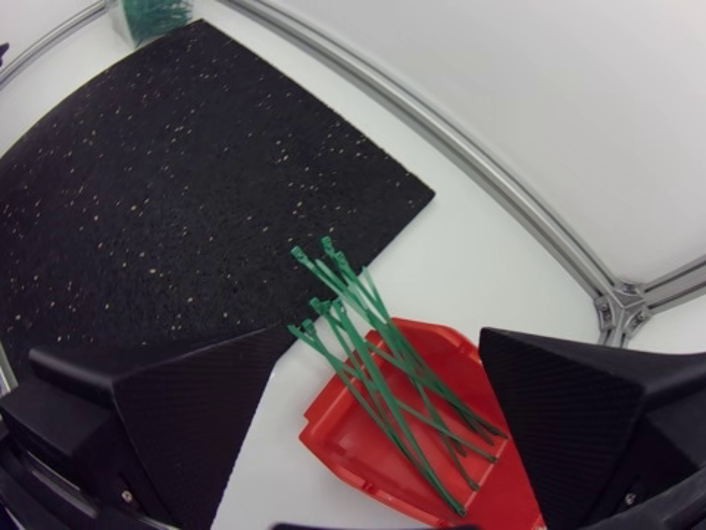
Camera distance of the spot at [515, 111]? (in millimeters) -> 388 millimeters
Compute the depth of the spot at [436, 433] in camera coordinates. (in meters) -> 0.33 meters
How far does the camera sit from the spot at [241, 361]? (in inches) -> 3 inches
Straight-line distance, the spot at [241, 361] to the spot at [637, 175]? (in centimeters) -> 48 centimeters
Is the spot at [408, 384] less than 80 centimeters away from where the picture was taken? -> yes
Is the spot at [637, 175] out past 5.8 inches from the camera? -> yes
